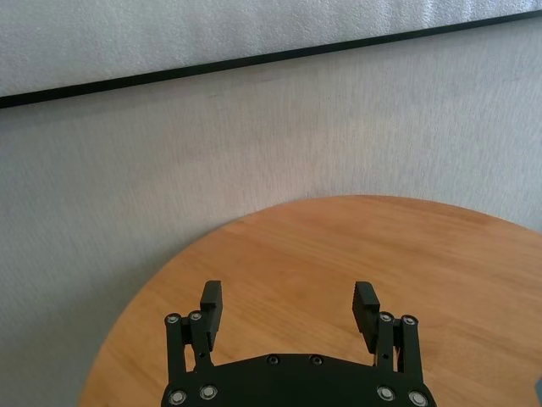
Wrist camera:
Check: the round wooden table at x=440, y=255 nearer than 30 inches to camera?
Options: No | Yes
Yes

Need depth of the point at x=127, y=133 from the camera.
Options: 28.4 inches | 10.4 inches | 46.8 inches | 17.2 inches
17.2 inches

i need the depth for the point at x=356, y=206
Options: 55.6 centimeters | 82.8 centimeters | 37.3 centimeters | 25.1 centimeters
55.6 centimeters

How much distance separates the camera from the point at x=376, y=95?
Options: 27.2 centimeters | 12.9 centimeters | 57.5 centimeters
57.5 centimeters

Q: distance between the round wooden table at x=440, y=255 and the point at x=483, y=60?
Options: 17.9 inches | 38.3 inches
17.9 inches

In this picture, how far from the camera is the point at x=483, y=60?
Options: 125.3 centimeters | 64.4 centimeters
64.4 centimeters

